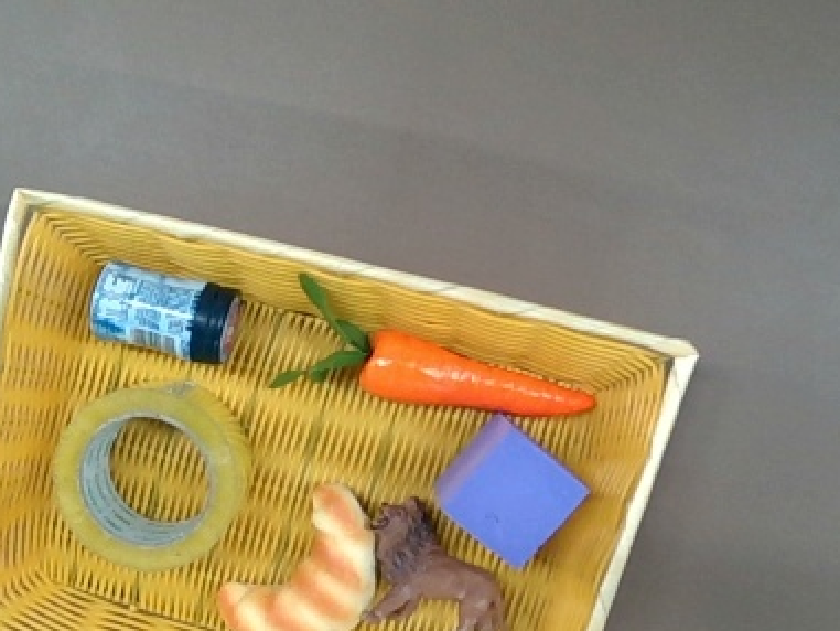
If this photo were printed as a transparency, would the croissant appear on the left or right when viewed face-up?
left
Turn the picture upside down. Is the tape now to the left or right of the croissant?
right
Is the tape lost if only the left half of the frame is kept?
no
